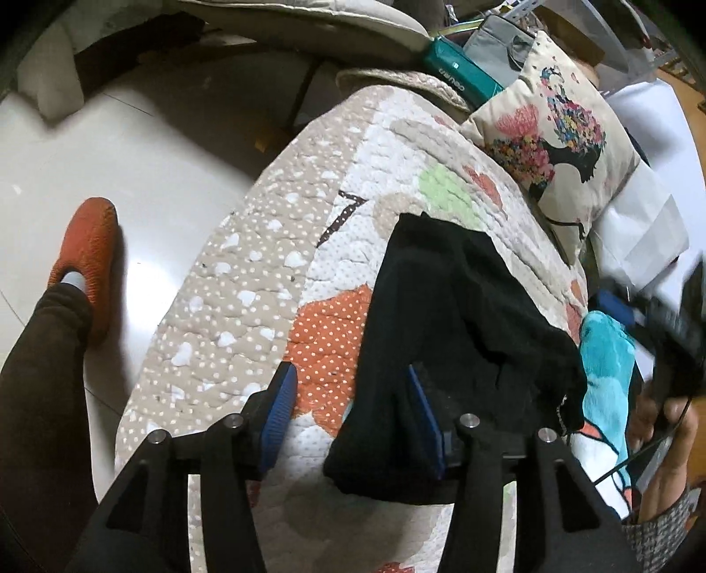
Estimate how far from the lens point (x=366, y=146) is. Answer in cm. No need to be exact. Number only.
25
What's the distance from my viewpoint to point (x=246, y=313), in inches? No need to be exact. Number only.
6
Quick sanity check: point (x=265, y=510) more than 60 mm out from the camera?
yes
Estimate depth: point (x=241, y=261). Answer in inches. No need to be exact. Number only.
7
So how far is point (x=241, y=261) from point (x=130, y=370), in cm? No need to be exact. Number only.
38
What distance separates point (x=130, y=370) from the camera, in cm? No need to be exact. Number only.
34
